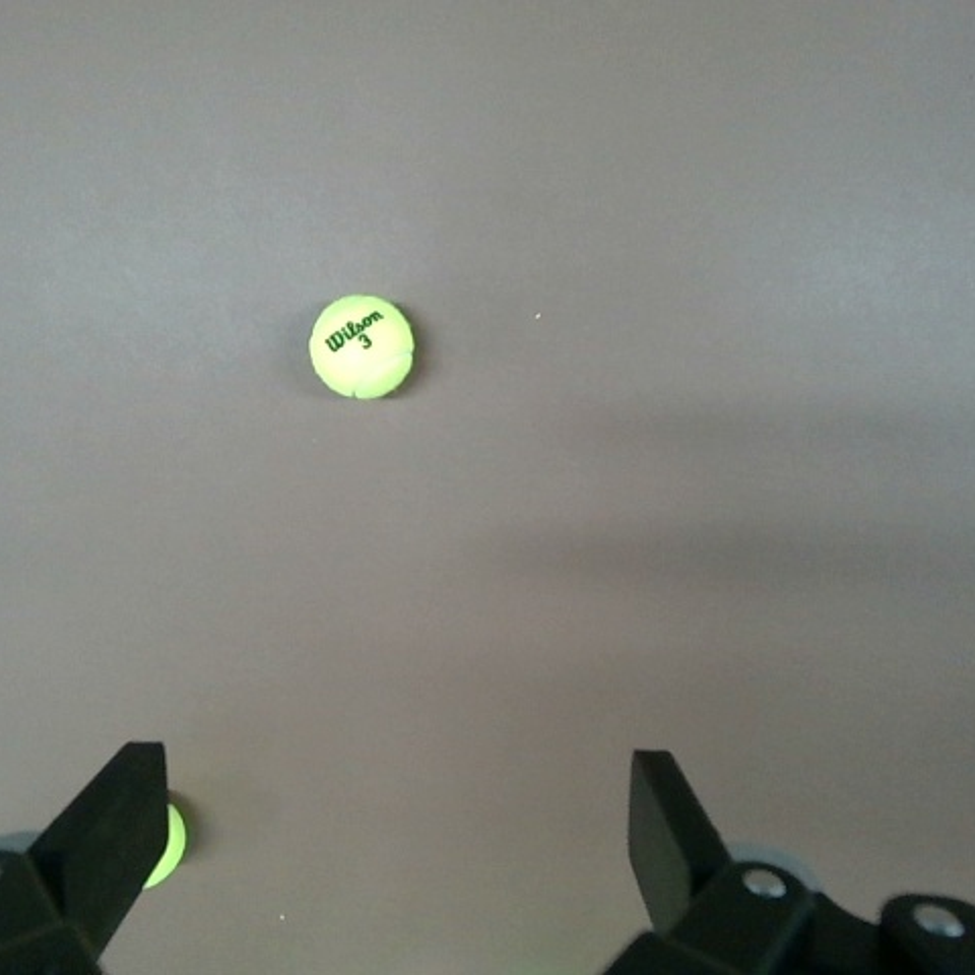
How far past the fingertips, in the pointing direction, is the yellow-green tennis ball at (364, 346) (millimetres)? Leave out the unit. 347
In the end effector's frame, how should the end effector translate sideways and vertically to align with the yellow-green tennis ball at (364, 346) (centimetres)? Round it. left 4 / up 13
